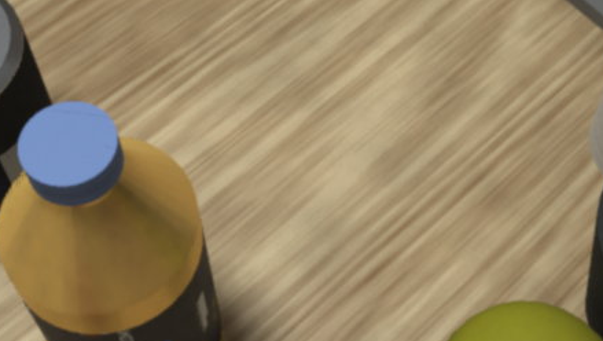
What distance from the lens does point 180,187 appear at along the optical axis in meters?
0.380

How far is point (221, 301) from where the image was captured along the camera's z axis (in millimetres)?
499

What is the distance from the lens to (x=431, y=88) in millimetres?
553

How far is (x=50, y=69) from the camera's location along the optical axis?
56.2cm

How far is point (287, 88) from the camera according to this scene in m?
0.554

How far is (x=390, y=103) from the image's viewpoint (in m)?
0.549

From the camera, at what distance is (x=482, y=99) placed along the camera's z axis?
55.0 cm
